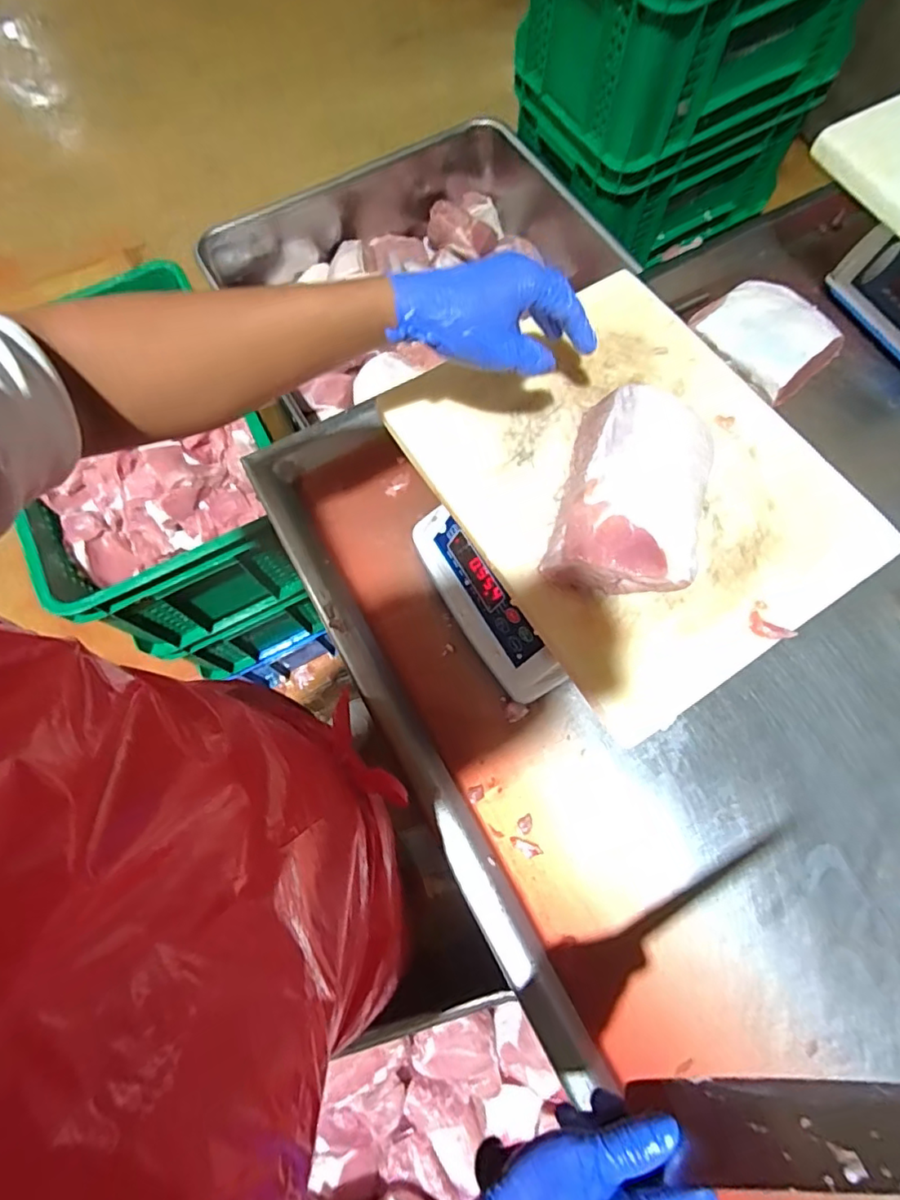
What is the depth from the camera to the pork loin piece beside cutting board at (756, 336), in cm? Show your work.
Opposite edges: (727, 293), (811, 377)
Physical size parallel to the image plane ≈ 15.5 cm
Size in pixels = √((811 - 727)² + (377 - 293)²) = 119 px
Focal length ≈ 560 px
Distance from the camera = focal length · physical size / size in pixels = 560 · 15.5 / 119 = 72.9 cm
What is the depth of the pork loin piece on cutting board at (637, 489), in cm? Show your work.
Opposite edges: (667, 391), (611, 594)
Physical size parallel to the image plane ≈ 16.9 cm
Size in pixels = √((667 - 611)² + (594 - 391)²) = 211 px
Distance from the camera = focal length · physical size / size in pixels = 560 · 16.9 / 211 = 44.9 cm
